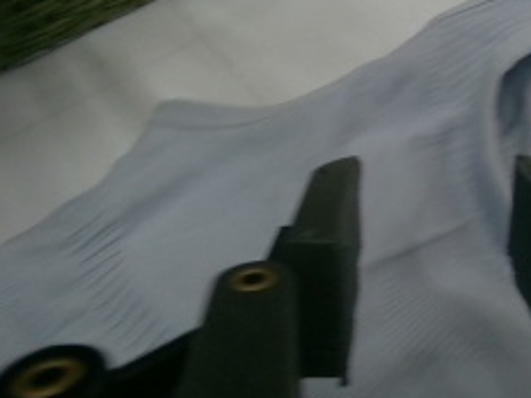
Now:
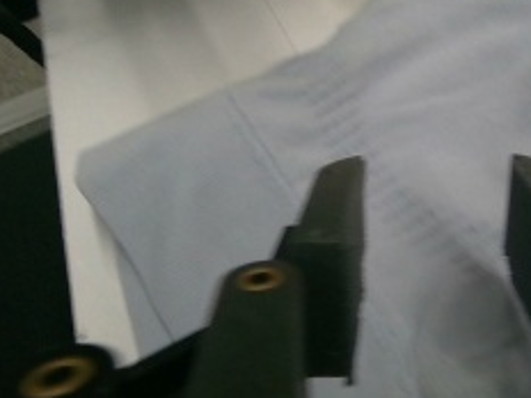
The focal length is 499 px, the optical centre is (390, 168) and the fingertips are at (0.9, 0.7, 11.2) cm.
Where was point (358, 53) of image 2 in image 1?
[119, 201]
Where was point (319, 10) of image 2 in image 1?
[107, 141]
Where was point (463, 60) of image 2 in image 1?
[220, 192]
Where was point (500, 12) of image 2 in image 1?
[251, 144]
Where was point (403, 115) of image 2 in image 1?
[171, 245]
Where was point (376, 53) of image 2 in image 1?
[136, 199]
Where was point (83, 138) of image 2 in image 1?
out of view
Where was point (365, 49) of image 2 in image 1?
[126, 195]
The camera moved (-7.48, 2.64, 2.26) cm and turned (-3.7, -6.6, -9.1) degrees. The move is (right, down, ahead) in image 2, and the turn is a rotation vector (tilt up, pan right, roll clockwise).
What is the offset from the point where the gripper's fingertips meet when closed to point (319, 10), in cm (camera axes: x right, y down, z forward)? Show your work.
In image 1: (107, 141)
Lens distortion: small
Without the rotation = (107, 141) rotated by (3.7, 6.6, 9.1) degrees = (186, 73)
Disparity in x = 186 - 319 = -133 px
Pixels from centre = 186 - 390 = -204 px
Depth = (focal length * move right - pixels from centre * move ahead) / disparity = (499 * (-7.48) - (-204) * 2.26) / (-133) = (-3732.52 - (-461.04)) / (-133) = -3271.48 / (-133) = 24.6 cm
Right of the camera = (x - centre x) * depth / focal length = (319 - 390) * 24.6 / 499 = -3.5 cm
Down from the camera = (y - centre y) * depth / focal length = (10 - 168) * 24.6 / 499 = -7.8 cm
From the fingertips = (right, down, depth) - fingertips = (-3.5, -7.8, 24.6) - (0.9, 0.7, 11.2) = (-4.4, -8.5, 13.4) cm
Between the fingers? no
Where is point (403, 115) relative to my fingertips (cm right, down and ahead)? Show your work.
In image 1: (171, 245)
Lens distortion: small
Without the rotation = (171, 245) rotated by (3.7, 6.6, 9.1) degrees = (231, 180)
Disparity in x = 231 - 403 = -172 px
Pixels from centre = 231 - 390 = -159 px
Depth = (focal length * move right - pixels from centre * move ahead) / disparity = (499 * (-7.48) - (-159) * 2.26) / (-172) = (-3732.52 - (-359.34)) / (-172) = -3373.18 / (-172) = 19.6 cm
Right of the camera = (x - centre x) * depth / focal length = (403 - 390) * 19.6 / 499 = 0.5 cm
Down from the camera = (y - centre y) * depth / focal length = (115 - 168) * 19.6 / 499 = -2.1 cm
From the fingertips = (right, down, depth) - fingertips = (0.5, -2.1, 19.6) - (0.9, 0.7, 11.2) = (-0.4, -2.8, 8.4) cm
Between the fingers? no
